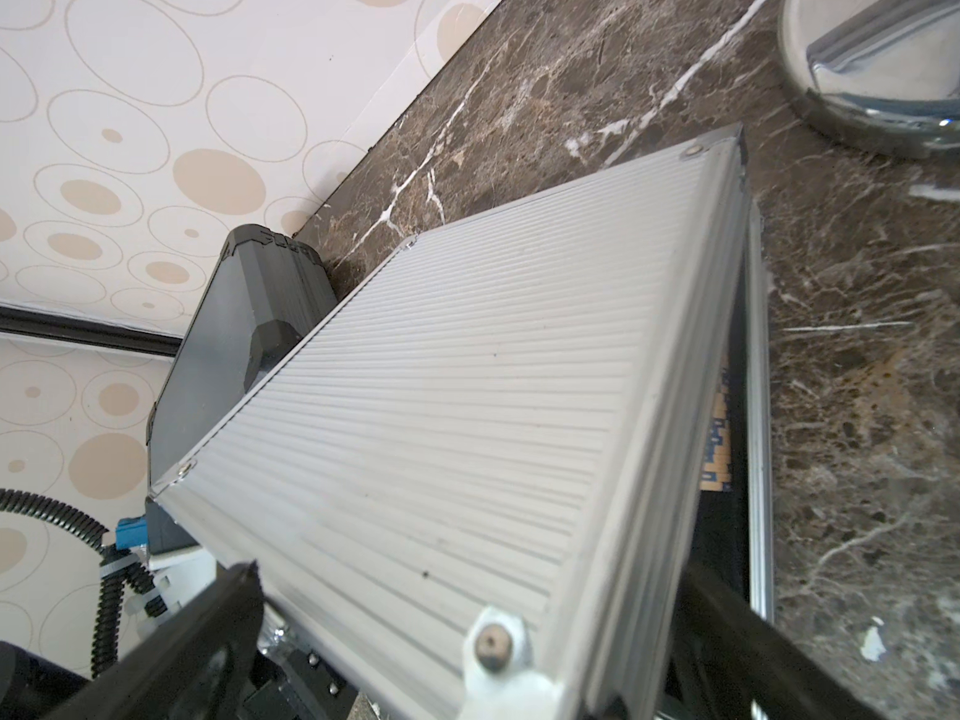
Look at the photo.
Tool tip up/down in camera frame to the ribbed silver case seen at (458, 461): up
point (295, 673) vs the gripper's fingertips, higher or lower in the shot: lower
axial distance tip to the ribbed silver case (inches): 0.7
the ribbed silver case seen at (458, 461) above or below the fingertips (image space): above
